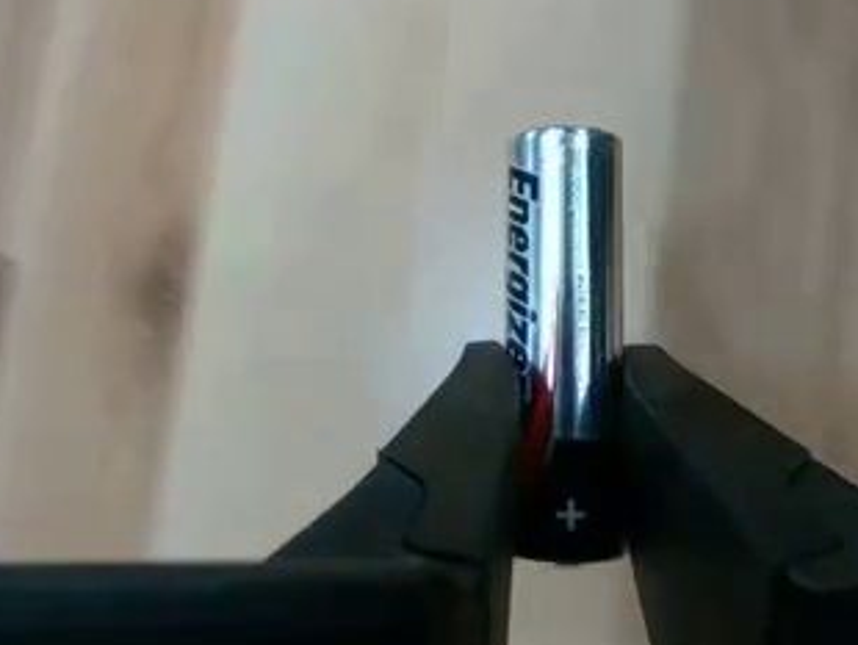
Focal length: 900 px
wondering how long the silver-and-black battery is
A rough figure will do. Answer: 5 cm
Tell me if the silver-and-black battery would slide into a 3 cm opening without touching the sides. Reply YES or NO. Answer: YES
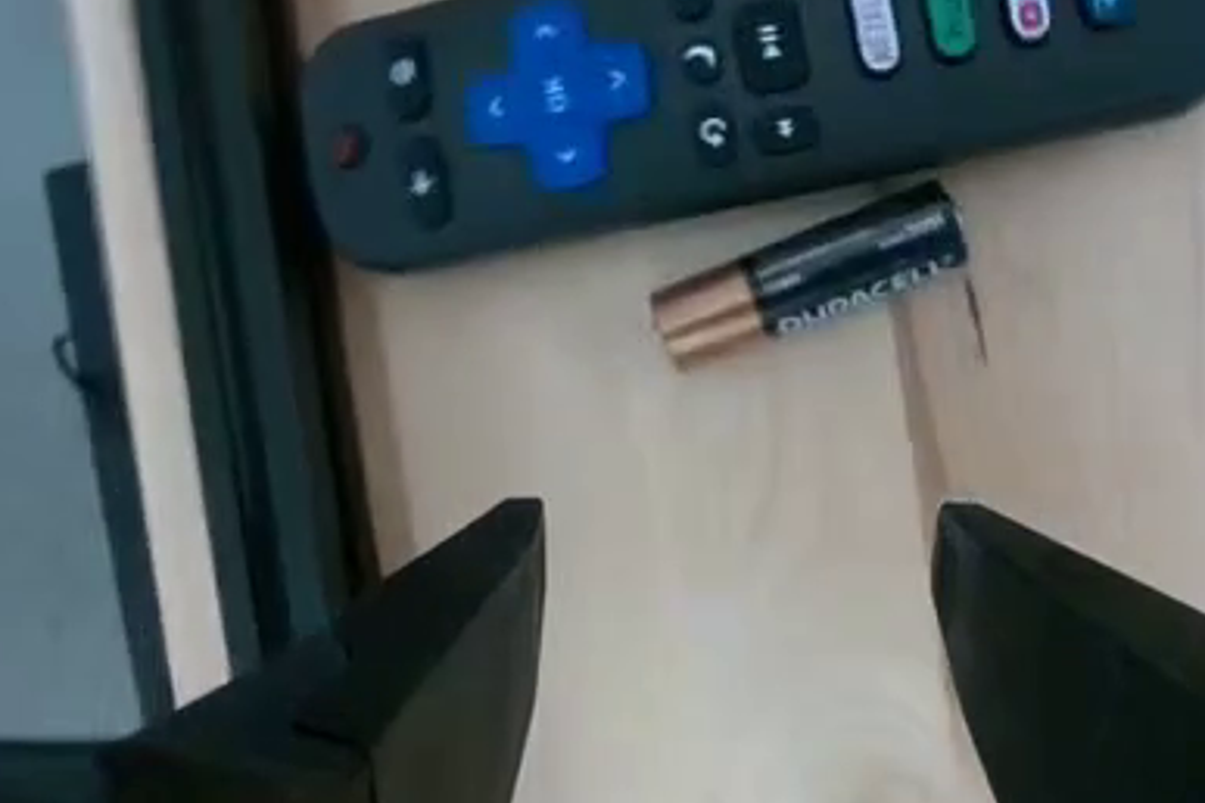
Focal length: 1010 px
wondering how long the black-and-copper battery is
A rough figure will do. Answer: 5 cm
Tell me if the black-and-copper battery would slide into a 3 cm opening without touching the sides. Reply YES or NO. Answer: YES
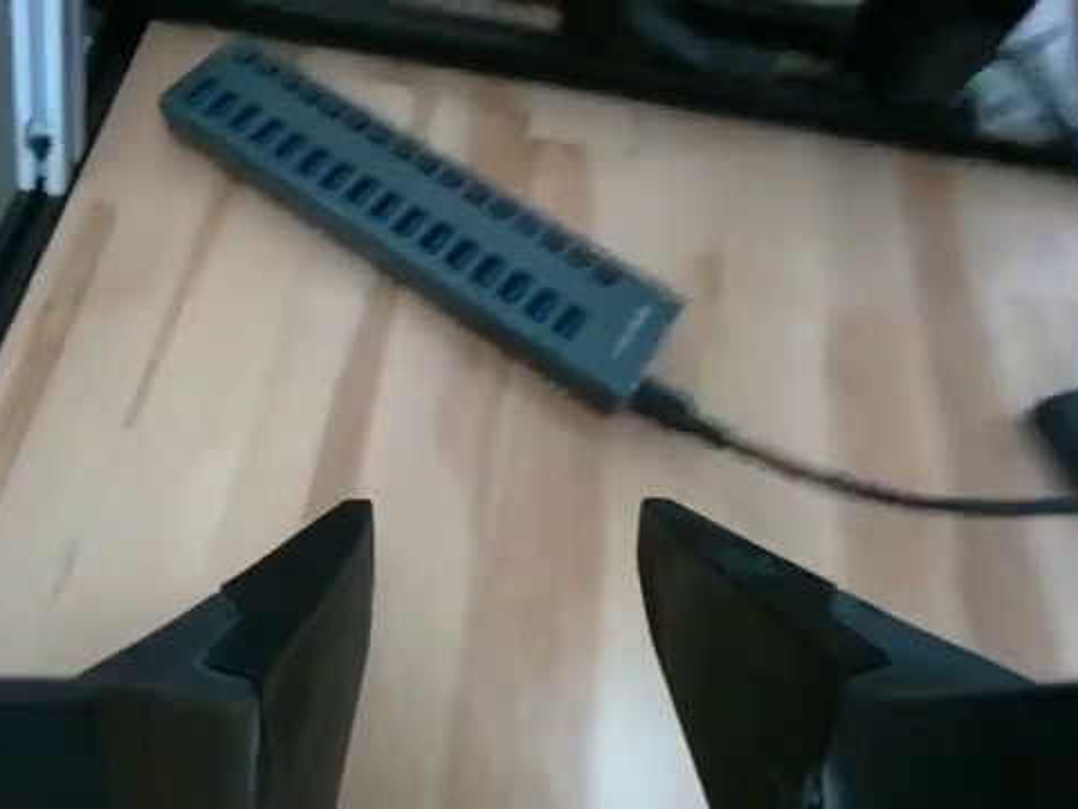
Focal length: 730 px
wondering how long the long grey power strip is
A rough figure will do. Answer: 23 cm
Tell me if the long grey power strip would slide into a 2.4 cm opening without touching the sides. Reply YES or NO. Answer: NO
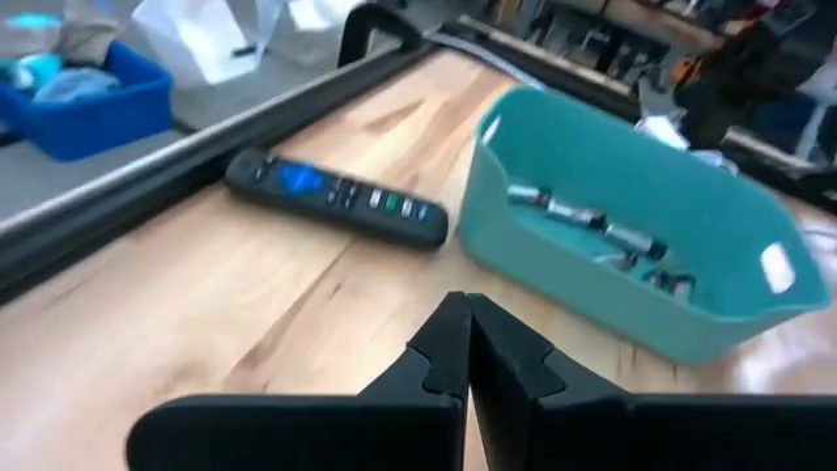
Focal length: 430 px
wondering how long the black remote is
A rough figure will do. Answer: 14 cm
